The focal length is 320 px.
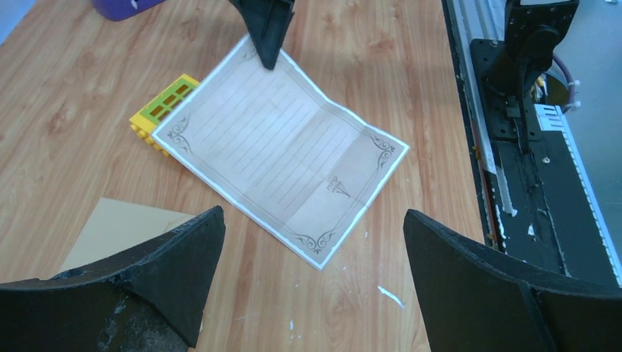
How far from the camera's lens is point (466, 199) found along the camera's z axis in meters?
0.39

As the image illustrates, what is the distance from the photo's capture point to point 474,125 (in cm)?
44.8

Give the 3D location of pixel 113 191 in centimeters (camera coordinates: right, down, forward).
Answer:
(-24.4, 1.4, 37.7)

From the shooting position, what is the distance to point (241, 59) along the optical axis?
392mm

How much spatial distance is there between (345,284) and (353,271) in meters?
0.02

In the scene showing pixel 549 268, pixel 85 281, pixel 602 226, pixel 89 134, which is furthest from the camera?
pixel 89 134

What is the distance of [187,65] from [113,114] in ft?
0.42

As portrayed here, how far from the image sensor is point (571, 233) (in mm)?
369

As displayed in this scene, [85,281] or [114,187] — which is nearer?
[85,281]

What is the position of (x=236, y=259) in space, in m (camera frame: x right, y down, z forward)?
(-0.087, 0.087, 0.344)

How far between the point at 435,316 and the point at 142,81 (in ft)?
1.63

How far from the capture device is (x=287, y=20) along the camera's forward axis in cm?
37.3

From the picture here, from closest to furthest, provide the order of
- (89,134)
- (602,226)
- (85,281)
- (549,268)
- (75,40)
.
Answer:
(85,281) < (549,268) < (602,226) < (89,134) < (75,40)

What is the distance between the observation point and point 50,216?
35.9 cm

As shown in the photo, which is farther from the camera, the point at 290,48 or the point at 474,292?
the point at 290,48

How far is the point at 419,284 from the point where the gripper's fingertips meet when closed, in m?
0.05

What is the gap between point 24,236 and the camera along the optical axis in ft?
1.14

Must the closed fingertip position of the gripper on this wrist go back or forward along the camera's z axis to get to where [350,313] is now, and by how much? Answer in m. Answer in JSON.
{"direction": "forward", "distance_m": 0.173}

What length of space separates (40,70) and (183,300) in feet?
1.81

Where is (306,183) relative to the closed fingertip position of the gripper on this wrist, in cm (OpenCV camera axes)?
(-1.1, -1.2, 24.1)

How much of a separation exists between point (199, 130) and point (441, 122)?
0.32 m

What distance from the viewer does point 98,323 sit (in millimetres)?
63

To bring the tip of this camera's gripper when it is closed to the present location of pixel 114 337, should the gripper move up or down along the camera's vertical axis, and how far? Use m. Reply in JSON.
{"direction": "down", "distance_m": 0.017}

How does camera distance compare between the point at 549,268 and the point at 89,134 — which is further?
the point at 89,134

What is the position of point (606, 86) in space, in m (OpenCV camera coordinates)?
(0.451, -0.144, 0.488)

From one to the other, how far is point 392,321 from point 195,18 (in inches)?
21.46

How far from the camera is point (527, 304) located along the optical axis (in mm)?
63
